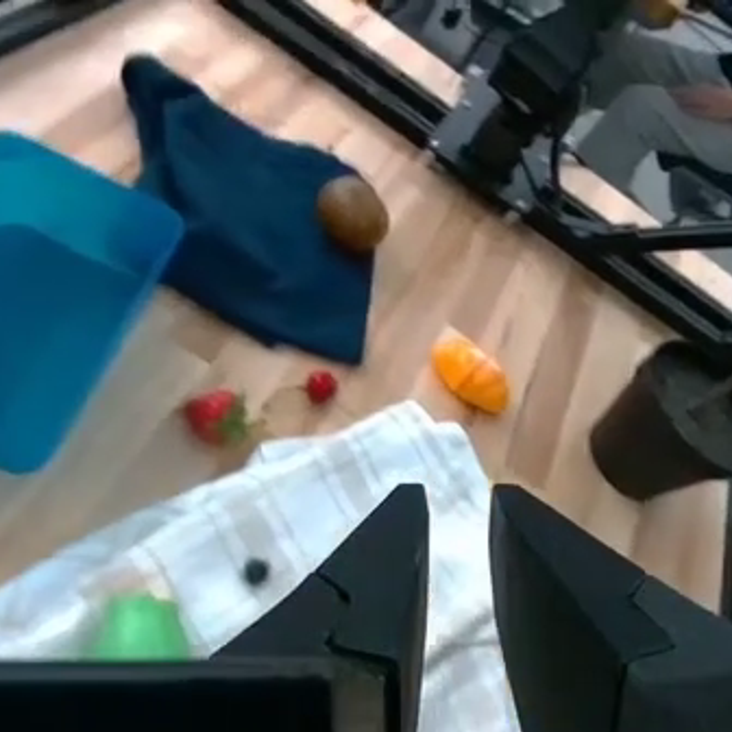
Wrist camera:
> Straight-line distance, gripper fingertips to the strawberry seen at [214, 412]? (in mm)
355
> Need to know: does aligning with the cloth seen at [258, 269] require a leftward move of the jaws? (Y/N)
Y
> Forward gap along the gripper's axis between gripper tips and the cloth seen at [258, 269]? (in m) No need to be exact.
0.43
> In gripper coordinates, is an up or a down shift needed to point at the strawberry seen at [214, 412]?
down
